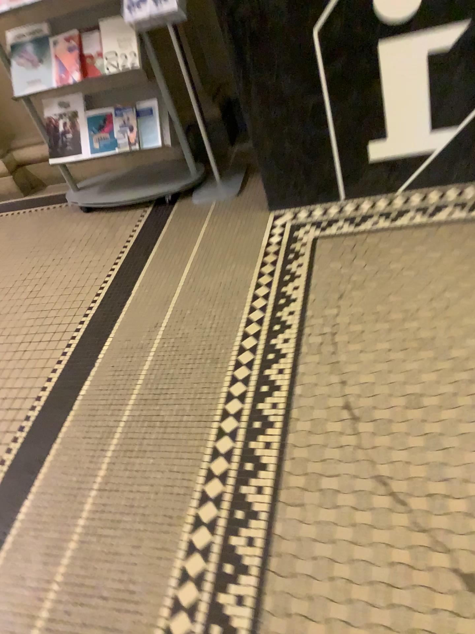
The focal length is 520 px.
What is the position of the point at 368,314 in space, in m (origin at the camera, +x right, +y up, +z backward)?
(0.40, -0.01, -1.57)

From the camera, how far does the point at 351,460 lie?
1252 millimetres

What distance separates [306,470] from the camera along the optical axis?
1270mm

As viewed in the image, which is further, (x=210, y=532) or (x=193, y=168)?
(x=193, y=168)

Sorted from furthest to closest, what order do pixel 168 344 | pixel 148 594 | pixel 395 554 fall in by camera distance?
pixel 168 344, pixel 148 594, pixel 395 554

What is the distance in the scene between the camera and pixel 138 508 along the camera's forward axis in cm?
133

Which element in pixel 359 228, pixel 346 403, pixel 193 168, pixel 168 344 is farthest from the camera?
pixel 193 168

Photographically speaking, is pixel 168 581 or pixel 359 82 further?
pixel 359 82

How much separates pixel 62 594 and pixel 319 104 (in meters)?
1.68

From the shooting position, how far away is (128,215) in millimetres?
2508

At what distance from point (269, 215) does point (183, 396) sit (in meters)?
0.90

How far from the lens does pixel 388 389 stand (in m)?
1.36

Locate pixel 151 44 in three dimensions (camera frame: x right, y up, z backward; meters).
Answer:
(-0.41, 1.27, -2.49)

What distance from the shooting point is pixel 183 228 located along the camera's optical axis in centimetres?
226

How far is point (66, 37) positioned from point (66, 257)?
93cm

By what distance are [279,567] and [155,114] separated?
75.8 inches

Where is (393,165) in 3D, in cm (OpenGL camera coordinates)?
(59, 54, -197)

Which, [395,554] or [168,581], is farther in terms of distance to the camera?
[168,581]

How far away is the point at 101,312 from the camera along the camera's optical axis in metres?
1.99

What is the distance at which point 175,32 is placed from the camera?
2.40 metres

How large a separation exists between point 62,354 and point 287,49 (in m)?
1.31

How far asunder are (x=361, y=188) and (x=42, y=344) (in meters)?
1.36

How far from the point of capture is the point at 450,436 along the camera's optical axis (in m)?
1.22
